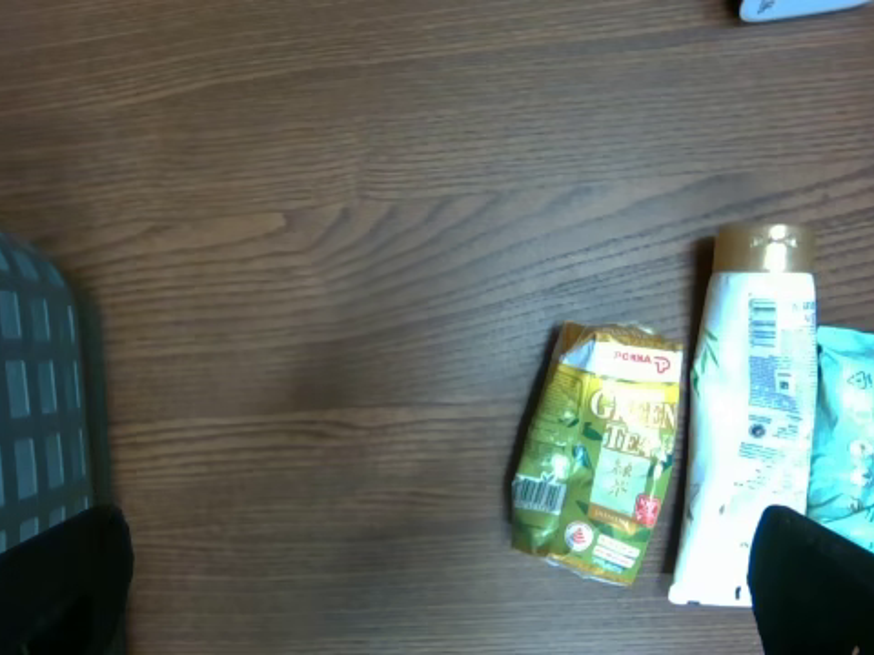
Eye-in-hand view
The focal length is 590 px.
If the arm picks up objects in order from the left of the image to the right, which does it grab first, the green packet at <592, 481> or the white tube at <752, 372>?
the green packet
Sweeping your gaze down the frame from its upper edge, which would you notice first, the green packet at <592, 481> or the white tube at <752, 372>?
the white tube
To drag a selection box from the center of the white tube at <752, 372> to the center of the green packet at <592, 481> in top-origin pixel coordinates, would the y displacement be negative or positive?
positive
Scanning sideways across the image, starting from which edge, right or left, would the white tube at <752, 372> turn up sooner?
right
